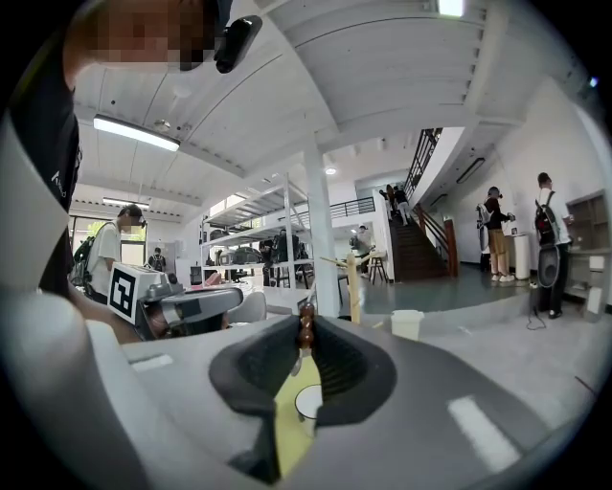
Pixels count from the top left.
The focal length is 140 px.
depth from camera for the point at column 248, row 263
Measure in m. Roughly is fine. Tell me briefly. Roughly 2.0m from the viewpoint.
How far is the point at column 385, row 144 from me, looking through this camera in m? Roughly is fine. Tell me briefly. 6.7m or so.
I want to know how far the point at column 302, row 194 is from the camera. Measure in m. Roughly is fine. Tell me briefly. About 2.0m.
depth of the point at column 406, row 311
Measure in m. Roughly is fine. Answer in a sentence. The camera is 1.3m from the point at column 406, row 311.
Not the pixel distance, the real one: how far is the point at column 352, row 173 from the point at column 406, row 311 in m? Roughly is fine. Tell me briefly. roughly 8.6m
What is the distance between the camera and the point at column 307, row 152 in m? Roughly is fine. Tell me briefly. 2.0m.
Could you work out the distance between the point at column 307, row 152 and the point at column 302, row 194 in m? Roughly is fine. Tell me briefly. Roughly 0.8m.
Is the point at column 321, row 279 farther from the camera than the point at column 352, row 173? no
